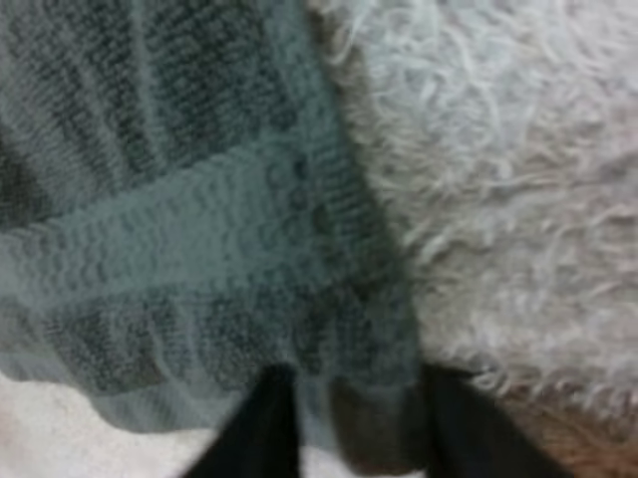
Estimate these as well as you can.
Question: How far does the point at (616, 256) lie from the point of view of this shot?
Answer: about 3.4in

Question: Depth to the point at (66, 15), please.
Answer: about 5.2in

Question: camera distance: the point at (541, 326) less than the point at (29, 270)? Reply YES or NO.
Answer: YES

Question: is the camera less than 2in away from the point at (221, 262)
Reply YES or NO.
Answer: NO

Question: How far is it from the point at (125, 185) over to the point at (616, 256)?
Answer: about 4.4in

